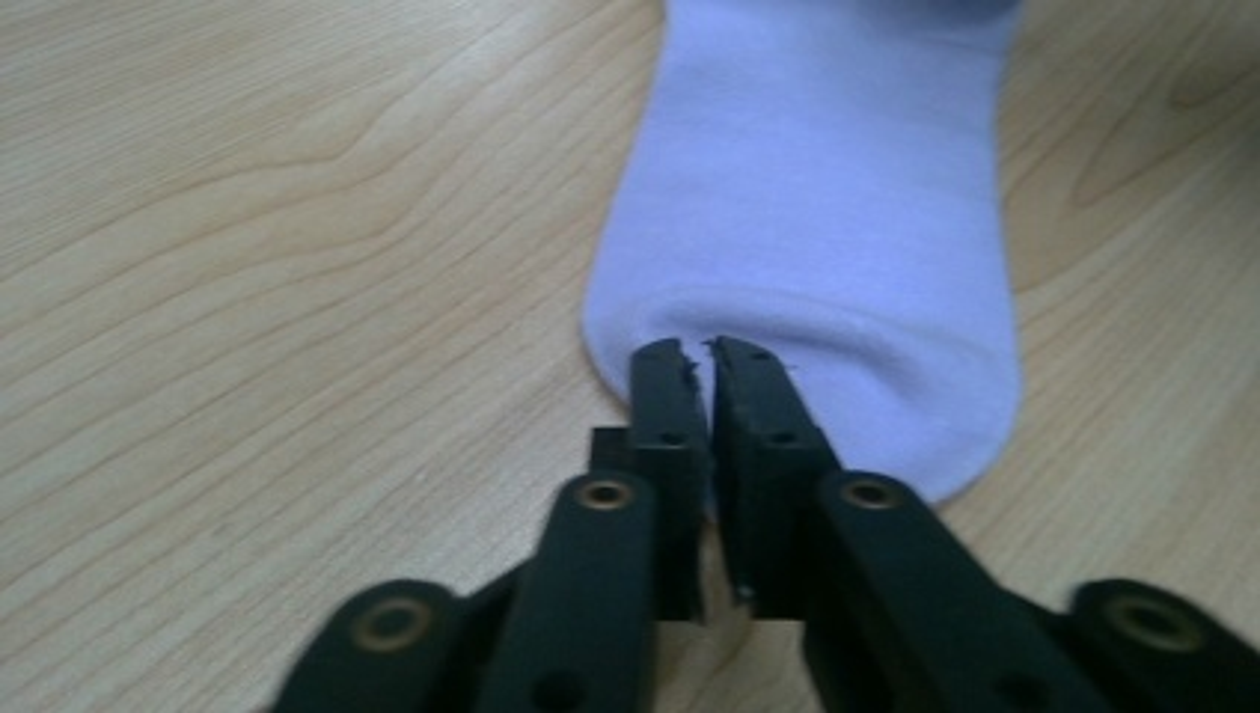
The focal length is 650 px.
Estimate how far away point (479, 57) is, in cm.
15.5
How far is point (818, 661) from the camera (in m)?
0.071
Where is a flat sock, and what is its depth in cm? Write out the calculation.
Pixel: (830, 191)
Opposite edges: (598, 251), (1002, 251)
Apparent span = 1002 - 598 = 404 px
True span ≈ 8.4 cm
Distance = focal length × true span / apparent span = 650 × 8.4 / 404 = 13.5 cm
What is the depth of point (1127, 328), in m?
0.127
